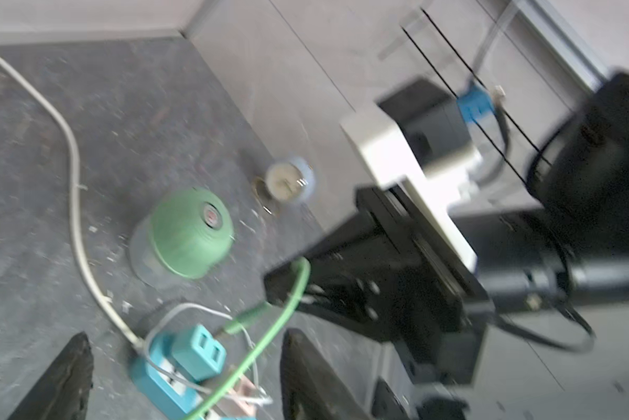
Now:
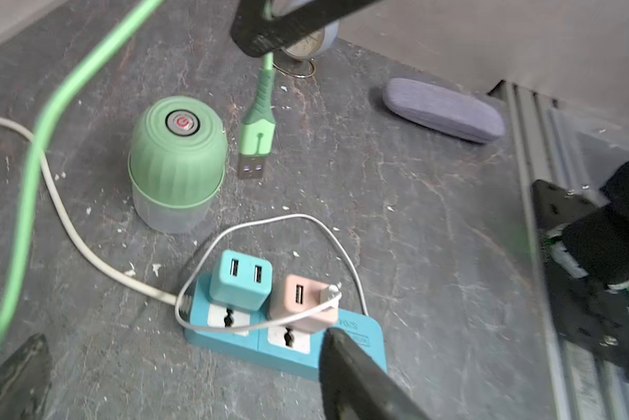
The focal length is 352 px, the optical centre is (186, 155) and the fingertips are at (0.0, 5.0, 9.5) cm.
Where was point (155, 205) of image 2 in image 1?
[158, 260]
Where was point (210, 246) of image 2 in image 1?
[172, 310]
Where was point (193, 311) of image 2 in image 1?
[151, 357]
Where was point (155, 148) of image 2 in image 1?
[189, 225]
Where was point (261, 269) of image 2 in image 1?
[218, 351]
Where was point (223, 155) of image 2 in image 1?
[221, 253]
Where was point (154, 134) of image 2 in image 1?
[193, 214]
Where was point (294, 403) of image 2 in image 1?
out of view
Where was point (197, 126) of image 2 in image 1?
[219, 224]
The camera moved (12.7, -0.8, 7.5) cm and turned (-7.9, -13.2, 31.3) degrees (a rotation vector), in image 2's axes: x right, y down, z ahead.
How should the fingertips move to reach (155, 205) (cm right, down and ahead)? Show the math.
In image 1: (158, 260)
Lens distortion: small
Without the rotation = (158, 260) rotated by (7.9, 13.2, -31.3) degrees = (281, 191)
Parallax in x = 281 - 155 = 126 px
Pixels from centre = 281 - 186 = 95 px
Depth = (focal length * move right - pixels from centre * move ahead) / parallax = (352 * 12.7 - 95 * 7.5) / 126 = (4470.4 - 712.5) / 126 = 3757.9 / 126 = 29.8 cm
Right of the camera ≈ -2.6 cm
Down from the camera ≈ 3.9 cm
Offset = (right, down, depth) - fingertips = (-2.6, 3.9, 29.8) - (0.0, 5.0, 9.5) = (-2.6, -1.1, 20.3) cm
Would the fingertips close on that exact spot? no
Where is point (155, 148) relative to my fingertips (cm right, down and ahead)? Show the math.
In image 1: (189, 225)
Lens distortion: small
Without the rotation = (189, 225) rotated by (7.9, 13.2, -31.3) degrees = (291, 145)
Parallax in x = 291 - 155 = 136 px
Pixels from centre = 291 - 186 = 105 px
Depth = (focal length * move right - pixels from centre * move ahead) / parallax = (352 * 12.7 - 105 * 7.5) / 136 = (4470.4 - 787.5) / 136 = 3682.9 / 136 = 27.1 cm
Right of the camera = (x - centre x) * depth / focal length = (155 - 186) * 27.1 / 352 = -2.4 cm
Down from the camera = (y - centre y) * depth / focal length = (148 - 155) * 27.1 / 352 = -0.5 cm
Offset = (right, down, depth) - fingertips = (-2.4, -0.5, 27.1) - (0.0, 5.0, 9.5) = (-2.4, -5.5, 17.6) cm
Would the fingertips close on that exact spot? no
